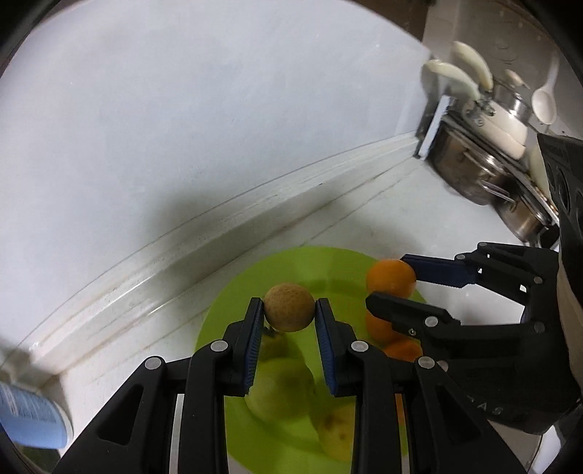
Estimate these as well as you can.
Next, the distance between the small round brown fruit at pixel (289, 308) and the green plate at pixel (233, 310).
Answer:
84 mm
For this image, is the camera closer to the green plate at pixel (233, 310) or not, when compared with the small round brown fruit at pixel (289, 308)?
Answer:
no
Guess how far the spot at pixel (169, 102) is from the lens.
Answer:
99 mm
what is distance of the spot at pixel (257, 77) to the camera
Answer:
124 mm
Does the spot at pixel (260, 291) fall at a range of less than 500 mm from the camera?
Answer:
yes
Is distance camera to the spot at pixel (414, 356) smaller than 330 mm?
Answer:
yes
